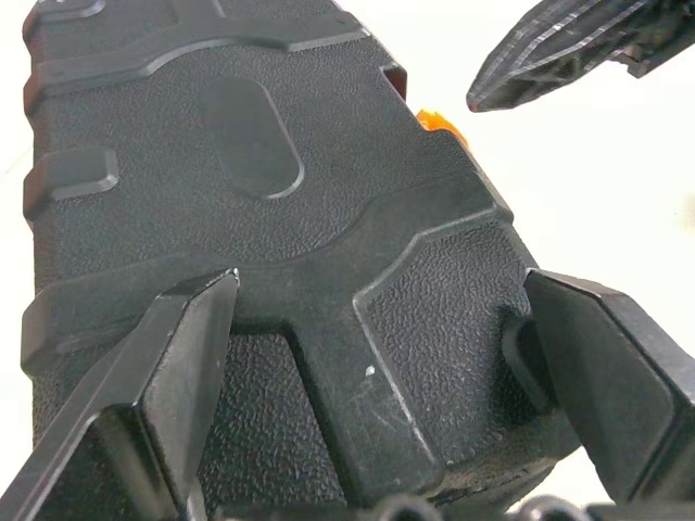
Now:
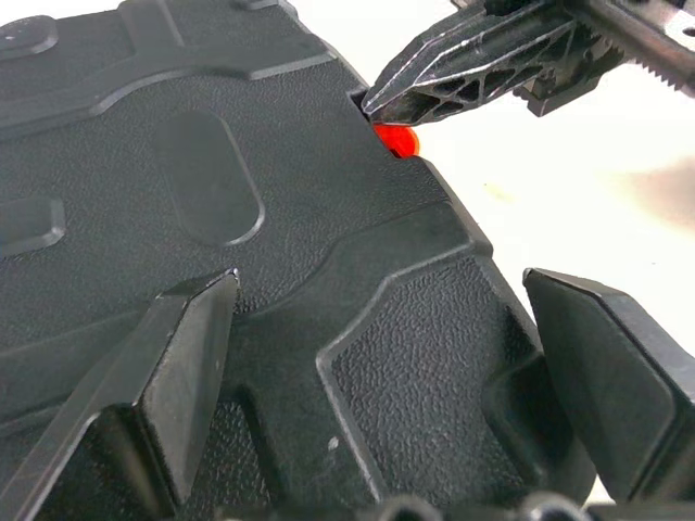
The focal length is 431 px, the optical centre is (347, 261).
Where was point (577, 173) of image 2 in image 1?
[588, 162]
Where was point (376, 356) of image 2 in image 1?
[407, 301]
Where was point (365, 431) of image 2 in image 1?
[397, 363]
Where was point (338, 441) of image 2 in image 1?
[374, 369]
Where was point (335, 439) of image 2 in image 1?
[371, 367]
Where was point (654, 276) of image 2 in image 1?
[657, 261]
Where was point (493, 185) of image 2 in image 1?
[508, 168]
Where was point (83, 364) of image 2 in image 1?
[139, 290]
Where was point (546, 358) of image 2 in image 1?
on the gripper
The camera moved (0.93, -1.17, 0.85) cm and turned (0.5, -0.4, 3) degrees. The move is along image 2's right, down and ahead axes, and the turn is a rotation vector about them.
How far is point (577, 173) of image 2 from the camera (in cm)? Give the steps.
Same point in image 1: (588, 162)
Lens distortion: small
Corrected for the turn = (588, 162) rotated by (-0.5, 0.4, -3) degrees = (586, 153)
Disparity in y = 153 − 173 = -20 px
Pixels from centre = 153 − 261 = -108 px
Depth = (focal length × move down − pixels from centre × move ahead) / disparity = (431 × (-1.17) − (-108) × 0.85) / (-20) = (-504.27 − (-91.8)) / (-20) = -412.47 / (-20) = 20.6 cm
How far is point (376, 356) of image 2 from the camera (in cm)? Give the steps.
Same point in image 1: (407, 301)
Lens distortion: small
Corrected for the turn = (407, 301) rotated by (-0.5, 0.4, -3) degrees = (412, 302)
Disparity in y = 302 − 356 = -54 px
Pixels from centre = 302 − 261 = 41 px
Depth = (focal length × move down − pixels from centre × move ahead) / disparity = (431 × (-1.17) − 41 × 0.85) / (-54) = (-504.27 − 34.85) / (-54) = -539.12 / (-54) = 10.0 cm
